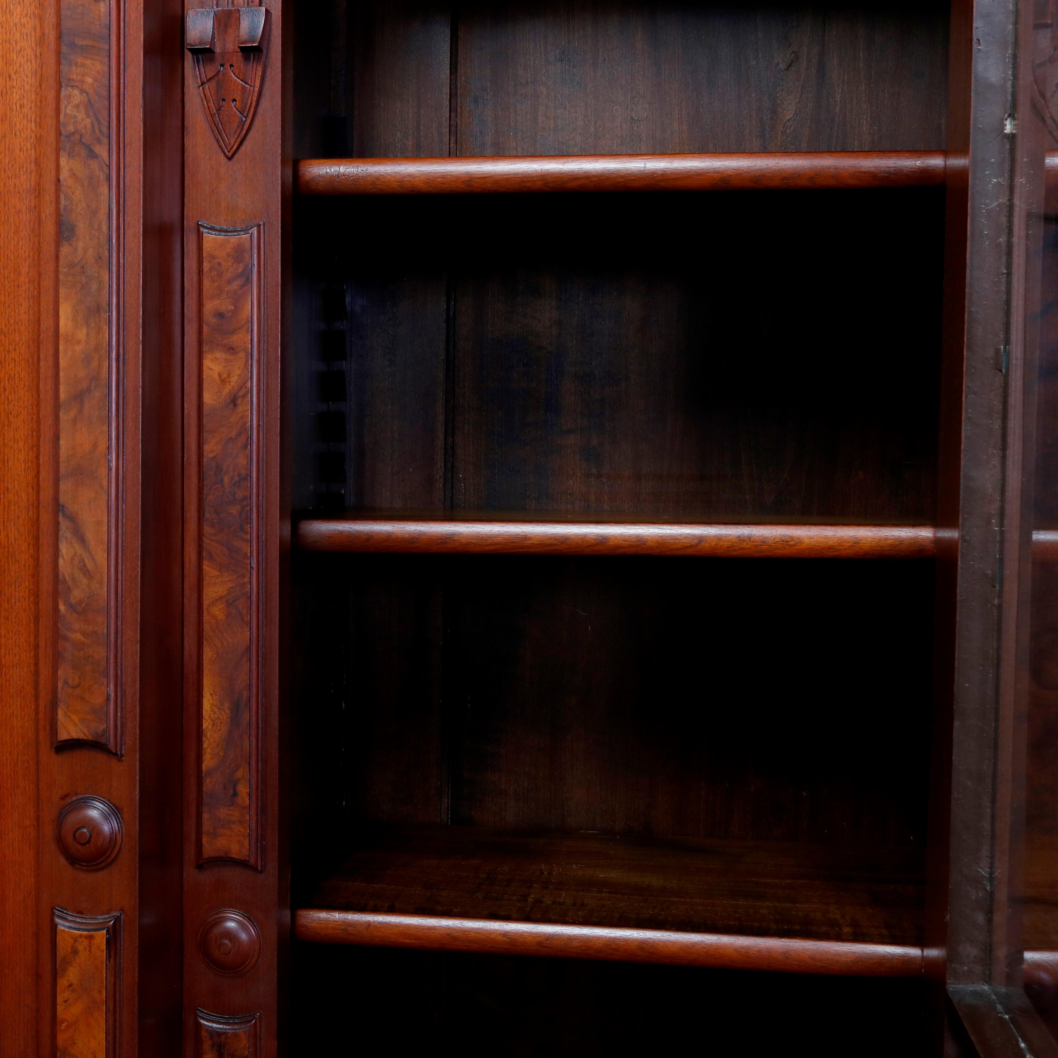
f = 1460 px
Q: Roughly how far is the spot at <534, 738> from the carved shield ornament near <229, 67> in the actual scene? Measure in cm. Roughly is fine. Say it as you would aloud.
A: seventy-six centimetres
Q: how far is it the spot at <826, 251> to the spot at <489, 648>
Measure in cm. Roughly is fine. Say it as you would aloud.
A: fifty-six centimetres
Q: Camera distance of the carved shield ornament near <229, 67>? Measure in cm. Roughly is fine. Say it as you would aloud.
A: one hundred twenty-seven centimetres
